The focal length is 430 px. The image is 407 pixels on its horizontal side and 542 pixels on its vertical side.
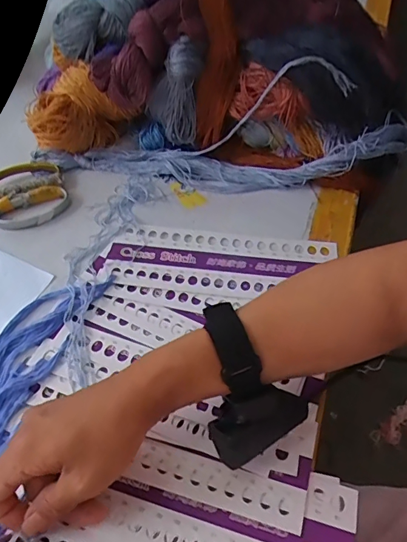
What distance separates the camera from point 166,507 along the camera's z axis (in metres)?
0.315

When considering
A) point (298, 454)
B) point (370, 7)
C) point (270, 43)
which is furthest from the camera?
point (370, 7)

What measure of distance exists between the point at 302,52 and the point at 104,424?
442mm

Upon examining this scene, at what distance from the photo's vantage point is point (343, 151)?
0.514 meters

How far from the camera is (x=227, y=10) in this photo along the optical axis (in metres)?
0.486

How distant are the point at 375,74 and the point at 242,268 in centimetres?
29.8

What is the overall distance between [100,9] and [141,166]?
0.187m

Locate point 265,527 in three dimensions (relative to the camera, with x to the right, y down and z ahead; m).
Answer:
(0.043, 0.180, 0.305)

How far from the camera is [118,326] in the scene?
1.362ft

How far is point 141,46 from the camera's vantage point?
48.1 centimetres

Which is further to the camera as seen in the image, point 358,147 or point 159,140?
point 159,140

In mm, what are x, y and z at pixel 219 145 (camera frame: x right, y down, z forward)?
(20, -160, 553)

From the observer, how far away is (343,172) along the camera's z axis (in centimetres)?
51.4

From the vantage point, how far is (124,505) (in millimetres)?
315

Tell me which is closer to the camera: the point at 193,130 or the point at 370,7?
the point at 193,130

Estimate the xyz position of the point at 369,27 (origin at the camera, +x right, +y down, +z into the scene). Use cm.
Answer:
(21.9, -32.3, 57.7)

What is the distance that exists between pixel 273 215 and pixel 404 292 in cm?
24.0

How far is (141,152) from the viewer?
1.868 ft

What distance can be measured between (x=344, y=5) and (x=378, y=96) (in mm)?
130

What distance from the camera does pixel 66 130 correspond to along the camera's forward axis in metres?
0.542

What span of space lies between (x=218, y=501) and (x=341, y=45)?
51.1cm

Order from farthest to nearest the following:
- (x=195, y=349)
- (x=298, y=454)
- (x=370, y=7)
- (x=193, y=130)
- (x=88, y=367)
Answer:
1. (x=370, y=7)
2. (x=193, y=130)
3. (x=88, y=367)
4. (x=298, y=454)
5. (x=195, y=349)

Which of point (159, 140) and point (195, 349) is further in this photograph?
point (159, 140)
